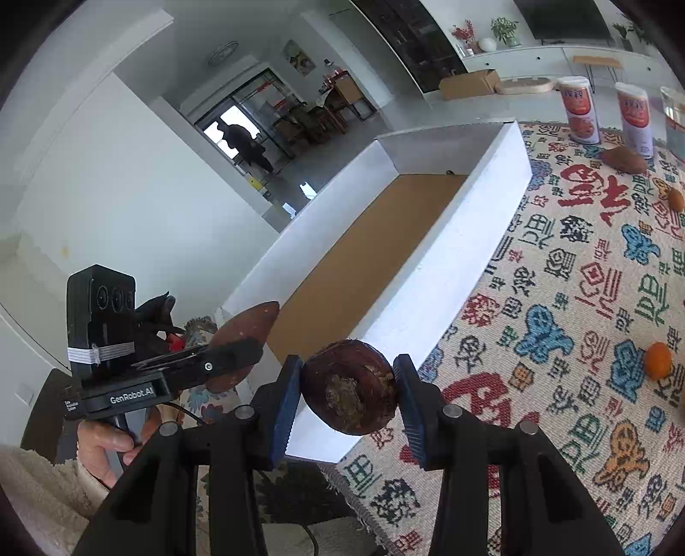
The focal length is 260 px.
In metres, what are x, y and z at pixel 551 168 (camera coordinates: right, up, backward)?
(0.305, 0.188, -0.271)

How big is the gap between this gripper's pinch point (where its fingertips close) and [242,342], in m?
0.090

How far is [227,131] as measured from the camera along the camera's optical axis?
3825 mm

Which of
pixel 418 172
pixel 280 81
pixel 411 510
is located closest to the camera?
pixel 411 510

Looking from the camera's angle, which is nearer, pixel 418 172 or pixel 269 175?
pixel 418 172

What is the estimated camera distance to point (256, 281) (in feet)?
1.448

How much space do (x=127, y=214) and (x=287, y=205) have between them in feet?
5.855

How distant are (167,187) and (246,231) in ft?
2.349

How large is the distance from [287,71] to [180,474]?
5.505m

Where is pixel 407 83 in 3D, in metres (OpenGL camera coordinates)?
(1.023, 3.543, -3.296)

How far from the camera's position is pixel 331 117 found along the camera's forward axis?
11.301 feet

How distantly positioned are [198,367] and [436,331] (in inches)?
8.36

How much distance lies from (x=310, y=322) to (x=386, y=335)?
20.5 cm

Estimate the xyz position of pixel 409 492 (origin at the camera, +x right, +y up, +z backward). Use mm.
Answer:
(54, -171, -176)

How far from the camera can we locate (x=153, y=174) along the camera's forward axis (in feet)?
4.350

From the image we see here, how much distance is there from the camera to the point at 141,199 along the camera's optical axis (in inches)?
52.62

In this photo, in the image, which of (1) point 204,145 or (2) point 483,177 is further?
(1) point 204,145

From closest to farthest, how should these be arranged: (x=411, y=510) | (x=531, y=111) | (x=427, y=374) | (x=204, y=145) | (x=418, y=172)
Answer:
1. (x=411, y=510)
2. (x=427, y=374)
3. (x=418, y=172)
4. (x=531, y=111)
5. (x=204, y=145)

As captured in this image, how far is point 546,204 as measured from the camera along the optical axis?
0.251 m

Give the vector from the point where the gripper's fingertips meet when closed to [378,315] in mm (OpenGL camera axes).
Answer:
(23, 21, -70)

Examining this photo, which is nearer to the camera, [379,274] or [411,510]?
[411,510]

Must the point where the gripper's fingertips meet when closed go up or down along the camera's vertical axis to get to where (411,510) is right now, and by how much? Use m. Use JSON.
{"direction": "down", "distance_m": 0.147}

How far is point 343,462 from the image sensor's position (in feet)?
0.763

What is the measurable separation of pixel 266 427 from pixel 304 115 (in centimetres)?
466.5

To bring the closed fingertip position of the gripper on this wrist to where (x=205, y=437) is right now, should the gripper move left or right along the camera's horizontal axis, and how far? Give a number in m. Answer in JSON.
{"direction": "left", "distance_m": 0.045}

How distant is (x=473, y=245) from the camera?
243 millimetres

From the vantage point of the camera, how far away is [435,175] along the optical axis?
0.436 metres
